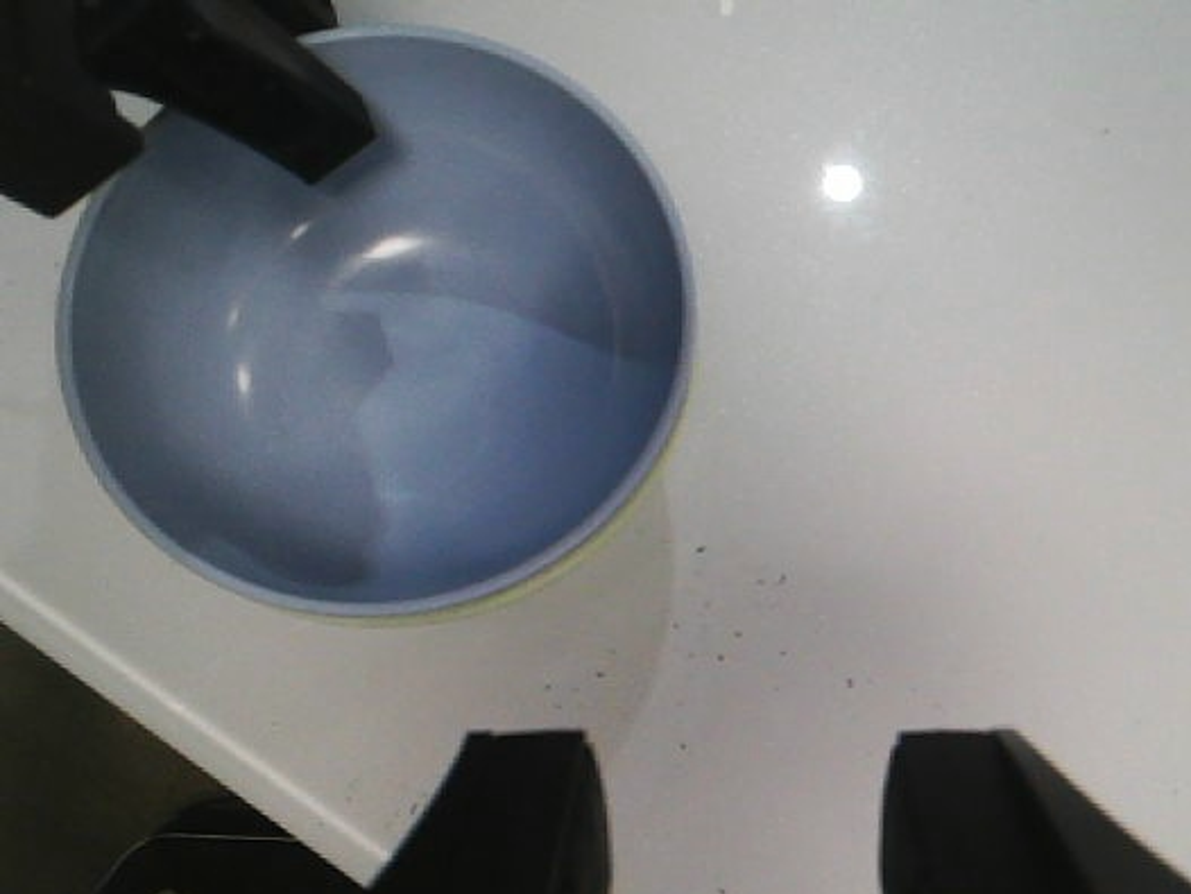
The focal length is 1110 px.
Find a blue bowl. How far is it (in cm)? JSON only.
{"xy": [374, 317], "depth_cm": 30.3}
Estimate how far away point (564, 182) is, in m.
0.28
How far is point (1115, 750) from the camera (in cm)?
29.0
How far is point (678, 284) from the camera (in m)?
0.25
